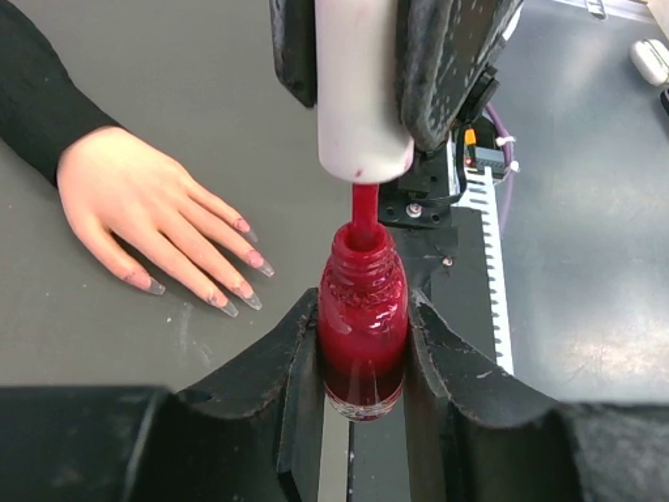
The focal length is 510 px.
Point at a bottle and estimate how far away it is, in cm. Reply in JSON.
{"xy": [363, 318], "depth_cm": 10.1}
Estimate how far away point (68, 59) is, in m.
0.438
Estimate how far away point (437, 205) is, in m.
0.447
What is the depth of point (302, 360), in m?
0.094
